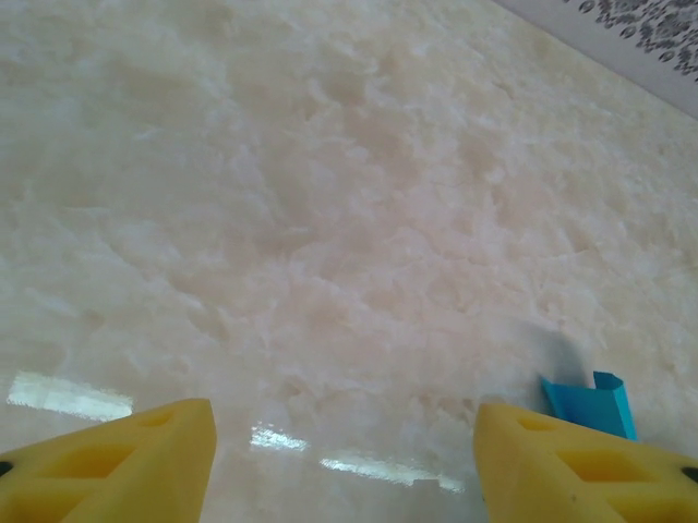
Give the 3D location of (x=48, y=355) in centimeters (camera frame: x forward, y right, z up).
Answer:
(22.7, -15.7, -4.8)

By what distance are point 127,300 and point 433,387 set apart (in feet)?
0.68

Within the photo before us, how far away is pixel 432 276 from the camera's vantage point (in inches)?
12.94

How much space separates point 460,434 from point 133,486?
0.917 ft

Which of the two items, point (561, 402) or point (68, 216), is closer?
point (68, 216)

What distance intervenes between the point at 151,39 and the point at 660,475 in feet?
1.16

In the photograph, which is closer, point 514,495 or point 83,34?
point 514,495

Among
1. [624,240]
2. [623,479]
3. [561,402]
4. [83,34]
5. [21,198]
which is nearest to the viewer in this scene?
[623,479]

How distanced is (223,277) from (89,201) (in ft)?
0.30

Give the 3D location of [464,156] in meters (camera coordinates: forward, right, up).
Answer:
(0.376, 0.107, 0.096)

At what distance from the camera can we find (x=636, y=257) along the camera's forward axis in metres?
0.42

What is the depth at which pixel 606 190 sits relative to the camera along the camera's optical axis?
0.44 m

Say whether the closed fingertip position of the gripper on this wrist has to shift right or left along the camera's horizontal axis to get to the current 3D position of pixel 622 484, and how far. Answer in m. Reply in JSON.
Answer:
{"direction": "right", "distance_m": 0.038}

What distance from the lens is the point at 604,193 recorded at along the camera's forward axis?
0.43 metres

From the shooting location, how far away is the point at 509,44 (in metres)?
0.44

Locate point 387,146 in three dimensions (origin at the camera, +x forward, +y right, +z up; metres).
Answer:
(0.348, 0.037, 0.096)

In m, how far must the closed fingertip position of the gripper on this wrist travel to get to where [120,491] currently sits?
0.05

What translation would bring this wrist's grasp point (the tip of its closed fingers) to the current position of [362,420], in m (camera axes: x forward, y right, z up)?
(0.185, 0.013, -0.066)

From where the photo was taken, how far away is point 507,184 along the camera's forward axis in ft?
1.26

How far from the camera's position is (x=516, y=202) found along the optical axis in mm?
384

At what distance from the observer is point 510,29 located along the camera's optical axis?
1.482 feet

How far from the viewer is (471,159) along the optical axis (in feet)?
1.24

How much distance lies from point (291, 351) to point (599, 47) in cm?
49.1

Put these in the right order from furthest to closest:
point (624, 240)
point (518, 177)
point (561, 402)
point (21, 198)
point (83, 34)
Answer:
1. point (624, 240)
2. point (518, 177)
3. point (561, 402)
4. point (83, 34)
5. point (21, 198)

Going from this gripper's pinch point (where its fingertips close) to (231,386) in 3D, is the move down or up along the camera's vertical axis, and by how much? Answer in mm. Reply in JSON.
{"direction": "down", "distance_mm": 38}

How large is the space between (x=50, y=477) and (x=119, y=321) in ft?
0.66

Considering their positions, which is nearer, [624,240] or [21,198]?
[21,198]
